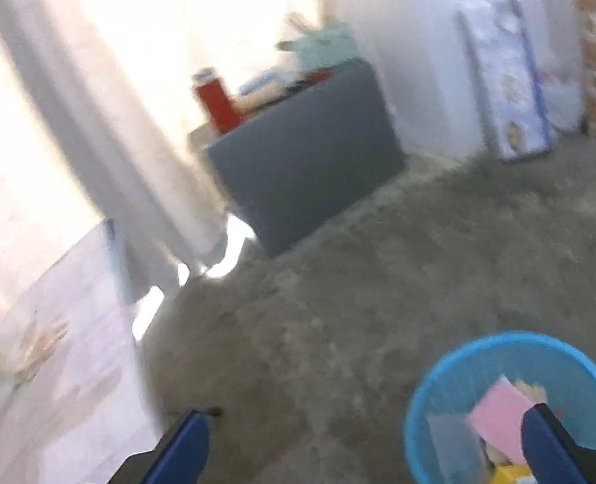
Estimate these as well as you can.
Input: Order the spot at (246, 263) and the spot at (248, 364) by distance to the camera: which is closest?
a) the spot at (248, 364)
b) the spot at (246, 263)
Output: a
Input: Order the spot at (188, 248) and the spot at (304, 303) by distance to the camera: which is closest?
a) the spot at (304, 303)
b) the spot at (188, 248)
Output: a
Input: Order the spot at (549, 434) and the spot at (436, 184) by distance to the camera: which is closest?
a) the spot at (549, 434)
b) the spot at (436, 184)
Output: a
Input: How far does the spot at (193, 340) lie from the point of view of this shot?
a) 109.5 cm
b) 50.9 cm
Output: a
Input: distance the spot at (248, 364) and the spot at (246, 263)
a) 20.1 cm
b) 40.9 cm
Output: b
